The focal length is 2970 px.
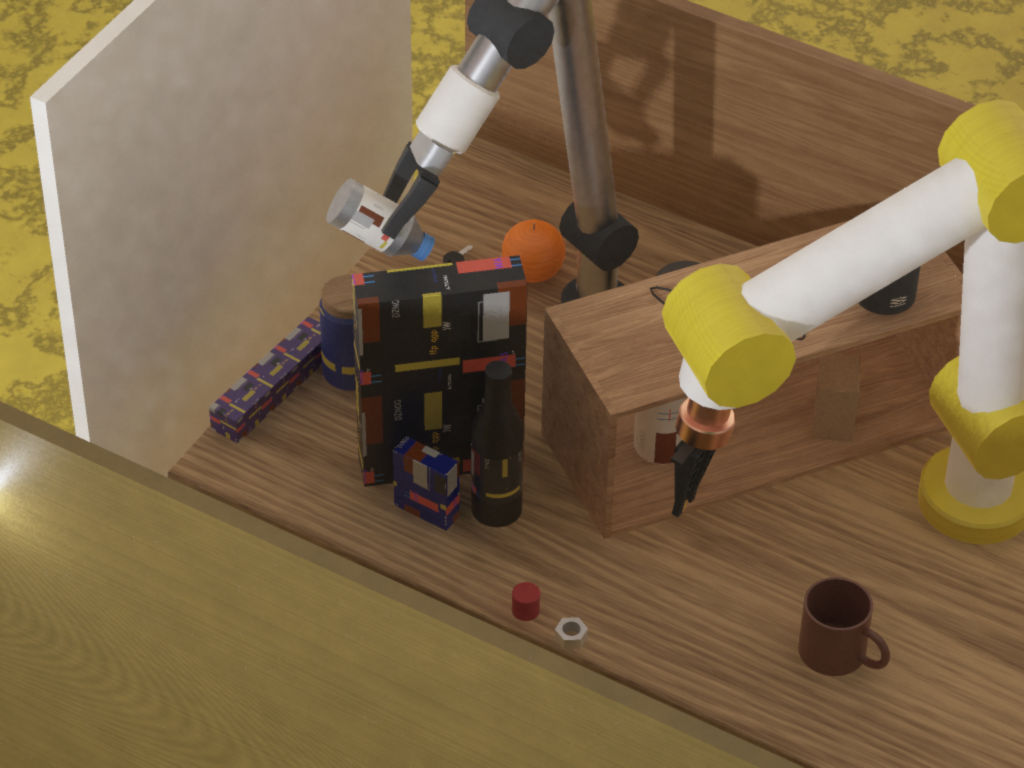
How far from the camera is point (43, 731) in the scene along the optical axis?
3.26m

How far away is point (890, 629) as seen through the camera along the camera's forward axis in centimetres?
335.8

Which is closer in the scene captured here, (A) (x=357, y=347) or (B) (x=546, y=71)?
(A) (x=357, y=347)

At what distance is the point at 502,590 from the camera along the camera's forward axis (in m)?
3.39

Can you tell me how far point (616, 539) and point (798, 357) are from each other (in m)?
0.30

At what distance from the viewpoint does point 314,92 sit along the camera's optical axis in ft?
12.21

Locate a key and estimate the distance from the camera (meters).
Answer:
(456, 255), 3.774 meters

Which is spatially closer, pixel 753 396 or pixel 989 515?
pixel 753 396

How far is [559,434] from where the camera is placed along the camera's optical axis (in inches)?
137.72

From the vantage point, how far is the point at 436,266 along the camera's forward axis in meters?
3.33

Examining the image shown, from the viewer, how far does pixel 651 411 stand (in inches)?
136.07

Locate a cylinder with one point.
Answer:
(526, 601)

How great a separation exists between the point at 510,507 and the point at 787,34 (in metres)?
2.28

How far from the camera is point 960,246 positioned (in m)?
3.62

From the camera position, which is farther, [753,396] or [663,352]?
[663,352]

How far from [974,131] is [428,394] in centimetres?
71.5

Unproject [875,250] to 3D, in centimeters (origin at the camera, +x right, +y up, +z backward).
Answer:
(37.5, 13.8, -306.9)

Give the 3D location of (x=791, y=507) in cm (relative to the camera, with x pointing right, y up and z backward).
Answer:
(32.8, -14.5, -348.6)

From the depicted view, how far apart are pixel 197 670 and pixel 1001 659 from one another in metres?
0.93
